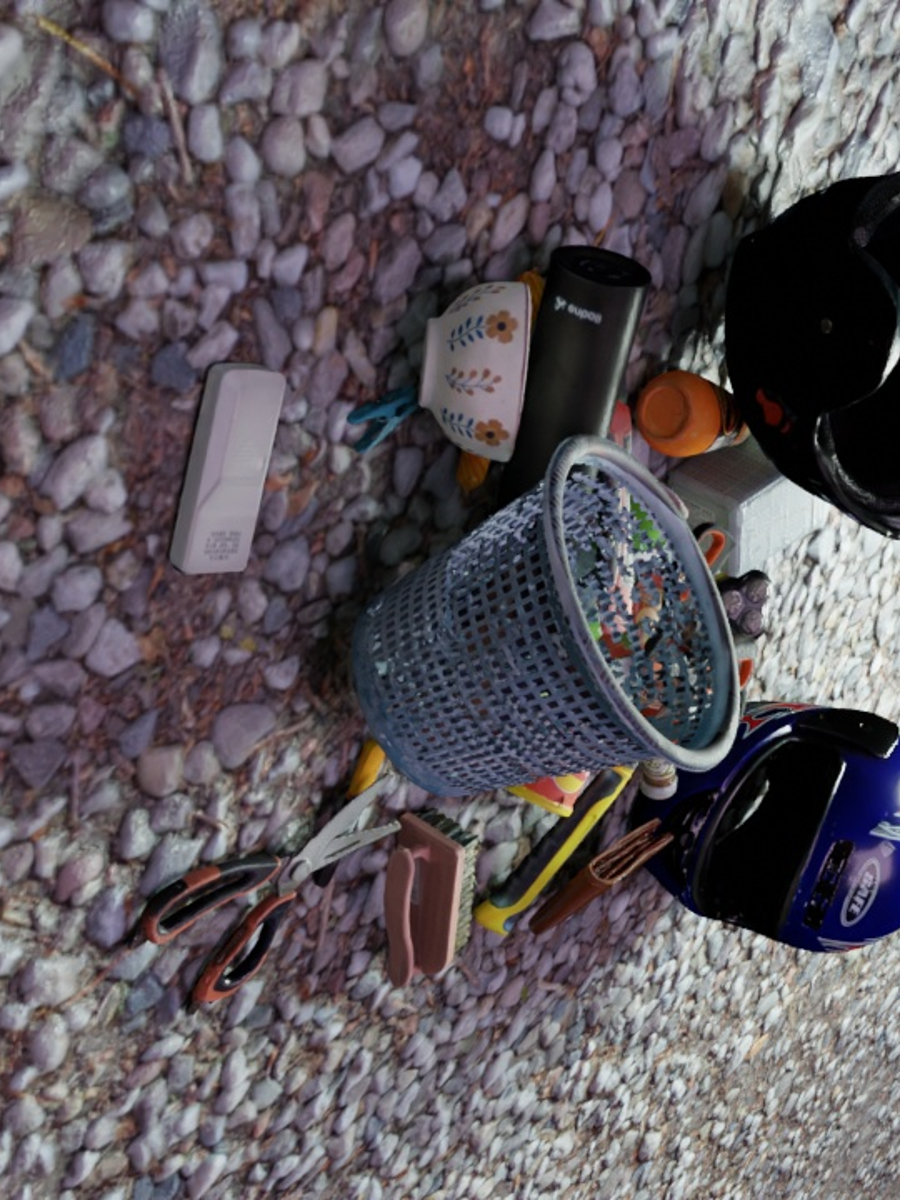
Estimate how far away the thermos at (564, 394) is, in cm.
105.8
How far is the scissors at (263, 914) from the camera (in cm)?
107.0
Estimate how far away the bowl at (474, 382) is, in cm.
96.6
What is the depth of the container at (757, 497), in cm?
129.3
